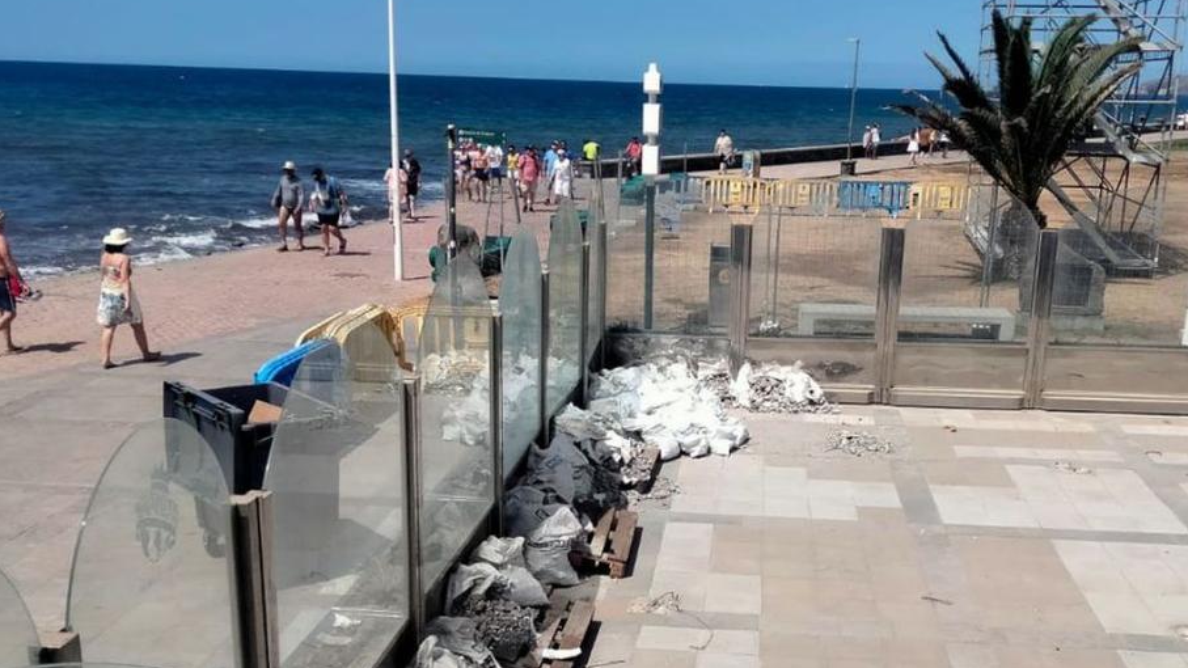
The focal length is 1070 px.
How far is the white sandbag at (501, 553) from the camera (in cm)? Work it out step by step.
Edges: (473, 551), (523, 554)
Physical size ≈ 29.7 cm
Apparent size = √((523 − 473)² + (554 − 551)²) = 50 px
Depth = focal length × physical size ÷ apparent size = 1070 × 29.7 ÷ 50 = 635.6 cm
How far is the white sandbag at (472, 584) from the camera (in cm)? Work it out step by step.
Edges: (486, 562), (448, 612)
Physical size ≈ 33.9 cm
Apparent size = √((486 − 448)² + (612 − 562)²) = 63 px
Depth = focal length × physical size ÷ apparent size = 1070 × 33.9 ÷ 63 = 575.8 cm
